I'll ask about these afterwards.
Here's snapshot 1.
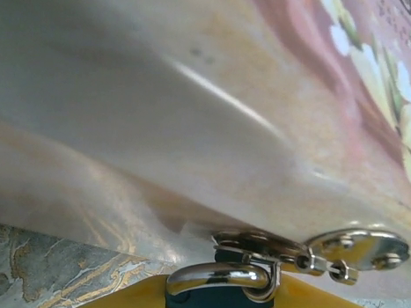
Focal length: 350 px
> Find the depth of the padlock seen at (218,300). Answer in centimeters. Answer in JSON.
{"result_cm": 8.0}
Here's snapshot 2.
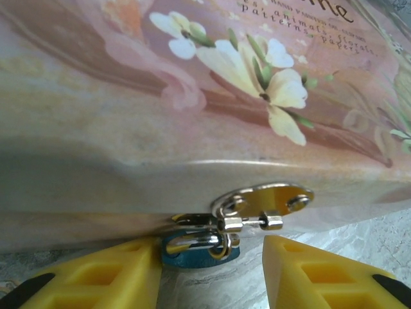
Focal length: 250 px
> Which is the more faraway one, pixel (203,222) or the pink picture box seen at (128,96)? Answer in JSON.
{"result": "pixel (203,222)"}
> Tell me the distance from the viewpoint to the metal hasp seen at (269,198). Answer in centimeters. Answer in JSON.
{"result_cm": 4.9}
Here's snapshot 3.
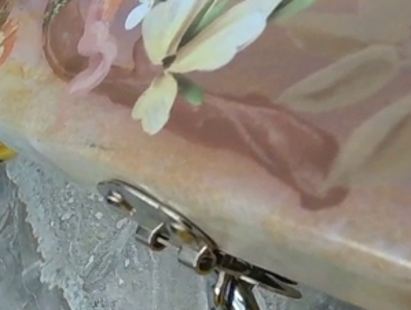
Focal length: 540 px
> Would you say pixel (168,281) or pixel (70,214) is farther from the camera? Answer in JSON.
{"result": "pixel (70,214)"}
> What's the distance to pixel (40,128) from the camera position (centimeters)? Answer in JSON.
{"result_cm": 8.8}
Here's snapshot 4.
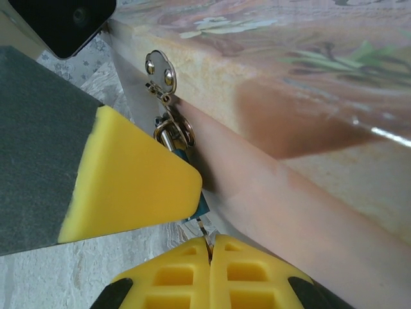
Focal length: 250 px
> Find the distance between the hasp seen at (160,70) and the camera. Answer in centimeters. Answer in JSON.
{"result_cm": 8.1}
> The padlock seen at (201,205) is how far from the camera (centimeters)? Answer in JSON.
{"result_cm": 8.9}
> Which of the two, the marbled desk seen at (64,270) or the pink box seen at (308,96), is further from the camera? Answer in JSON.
{"result": "marbled desk"}
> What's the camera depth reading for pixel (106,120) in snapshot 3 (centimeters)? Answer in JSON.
{"result_cm": 7.5}
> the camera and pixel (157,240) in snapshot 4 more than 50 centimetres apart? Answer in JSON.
{"result": false}
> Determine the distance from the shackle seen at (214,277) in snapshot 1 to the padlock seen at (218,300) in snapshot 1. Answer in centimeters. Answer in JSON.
{"result_cm": 1.1}
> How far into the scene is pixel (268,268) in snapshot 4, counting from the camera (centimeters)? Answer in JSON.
{"result_cm": 6.8}
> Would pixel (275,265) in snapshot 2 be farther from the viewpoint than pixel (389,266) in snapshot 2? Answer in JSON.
{"result": false}
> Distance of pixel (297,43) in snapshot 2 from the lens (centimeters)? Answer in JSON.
{"result_cm": 6.8}
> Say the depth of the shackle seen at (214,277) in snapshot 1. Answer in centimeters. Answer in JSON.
{"result_cm": 7.3}
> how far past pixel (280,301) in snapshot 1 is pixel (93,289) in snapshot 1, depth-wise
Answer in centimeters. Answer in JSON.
{"result_cm": 5.5}
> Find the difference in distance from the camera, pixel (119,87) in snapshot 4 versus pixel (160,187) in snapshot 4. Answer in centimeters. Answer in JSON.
{"result_cm": 38.0}
